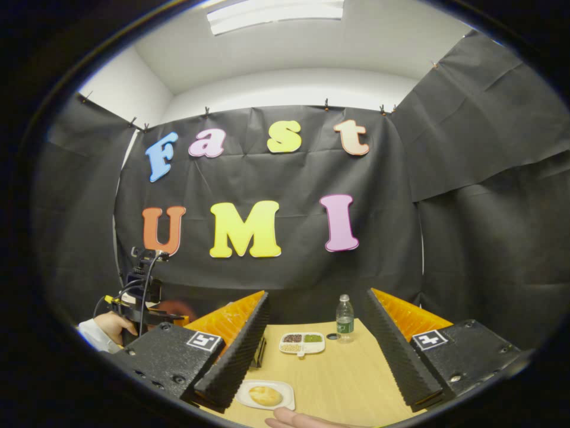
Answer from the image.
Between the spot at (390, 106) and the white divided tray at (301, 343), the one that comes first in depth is the white divided tray at (301, 343).
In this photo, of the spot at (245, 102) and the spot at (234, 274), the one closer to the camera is the spot at (234, 274).
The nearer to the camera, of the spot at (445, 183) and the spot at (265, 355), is the spot at (265, 355).
